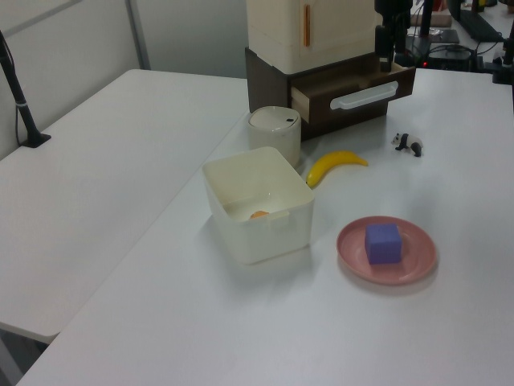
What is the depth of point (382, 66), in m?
1.01
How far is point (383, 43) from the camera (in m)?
0.97
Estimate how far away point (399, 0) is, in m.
0.94
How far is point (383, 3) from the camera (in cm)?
95.4
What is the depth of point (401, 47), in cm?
107.6
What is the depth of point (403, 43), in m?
1.07
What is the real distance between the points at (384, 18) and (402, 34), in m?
0.11
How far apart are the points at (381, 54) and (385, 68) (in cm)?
4.3
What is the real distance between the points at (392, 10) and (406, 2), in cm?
2.9
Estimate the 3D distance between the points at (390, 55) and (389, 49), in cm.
1.1
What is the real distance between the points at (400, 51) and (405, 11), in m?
0.14
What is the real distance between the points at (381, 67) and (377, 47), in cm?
5.4
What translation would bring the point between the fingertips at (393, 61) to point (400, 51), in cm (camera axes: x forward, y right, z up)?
2.5, 2.1, 2.8
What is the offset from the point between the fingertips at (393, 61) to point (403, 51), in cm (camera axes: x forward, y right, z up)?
2.2, 2.7, 2.7
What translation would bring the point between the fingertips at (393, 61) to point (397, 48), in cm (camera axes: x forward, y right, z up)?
2.5, 1.4, 3.5
